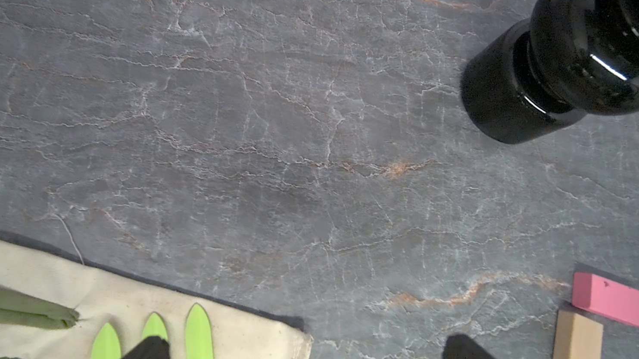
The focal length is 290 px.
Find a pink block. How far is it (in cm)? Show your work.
Position in the image: (602, 295)
Edges: (605, 316), (617, 282)
Apparent size = sqrt((617 - 605)^2 + (316 - 282)^2) = 36 px
Actual size ≈ 3.0 cm
Distance = focal length * actual size / apparent size = 290 * 3.0 / 36 = 24.2 cm
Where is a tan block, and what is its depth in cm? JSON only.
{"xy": [579, 333], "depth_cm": 23.3}
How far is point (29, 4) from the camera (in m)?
0.217
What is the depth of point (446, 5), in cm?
28.7
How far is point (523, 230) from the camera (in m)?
0.258
